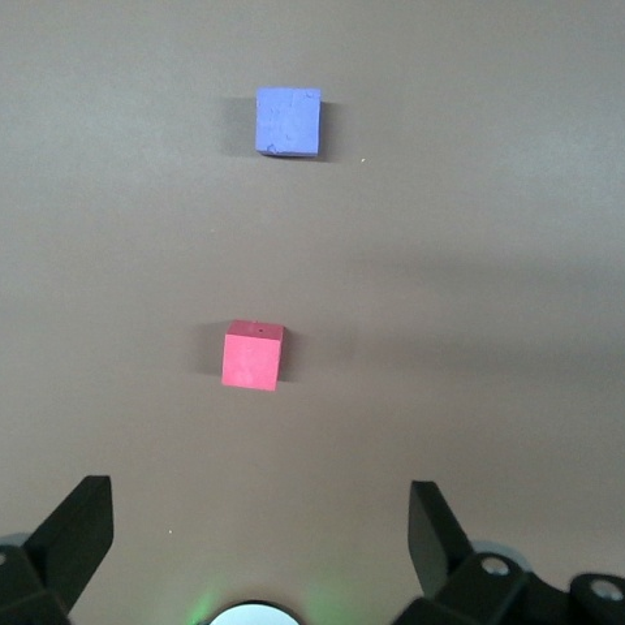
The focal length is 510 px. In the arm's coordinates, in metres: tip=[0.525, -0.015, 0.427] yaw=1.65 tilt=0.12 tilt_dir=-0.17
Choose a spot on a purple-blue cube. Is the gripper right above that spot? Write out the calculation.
Purple-blue cube: at (287, 111)
Spot straight below the gripper: (295, 294)
Offset right in the image ≈ -0.003 m
Offset up in the image ≈ 0.190 m
Image right, in the arm's axes = (cos(yaw), sin(yaw)) = (cos(1.65), sin(1.65)) = (-0.079, 0.997)
Image up, in the arm's axes = (-sin(yaw), cos(yaw)) = (-0.997, -0.079)
Move = offset right × image right + offset up × image up = -0.003 × (-0.079, 0.997) + 0.190 × (-0.997, -0.079) = (-0.189, -0.018) m
Goal = tip + move = (0.525, -0.015) + (-0.189, -0.018) = (0.336, -0.033) m
Distance to move = √((-0.189)² + (-0.018)²) = 0.190 m
Lined up (within 0.02 m)? 0.190 ≥ 0.02, so no
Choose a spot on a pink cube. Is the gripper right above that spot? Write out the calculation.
Pink cube: at (253, 344)
Spot straight below the gripper: (295, 294)
Offset right in the image ≈ -0.045 m
Offset up in the image ≈ -0.044 m
Image right, in the arm's axes = (cos(yaw), sin(yaw)) = (cos(1.65), sin(1.65)) = (-0.079, 0.997)
Image up, in the arm's axes = (-sin(yaw), cos(yaw)) = (-0.997, -0.079)
Move = offset right × image right + offset up × image up = -0.045 × (-0.079, 0.997) + (-0.044) × (-0.997, -0.079) = (0.047, -0.041) m
Goal = tip + move = (0.525, -0.015) + (0.047, -0.041) = (0.572, -0.056) m
Distance to move = √(0.047² + (-0.041)²) = 0.062 m
Lined up (within 0.02 m)? 0.062 ≥ 0.02, so no
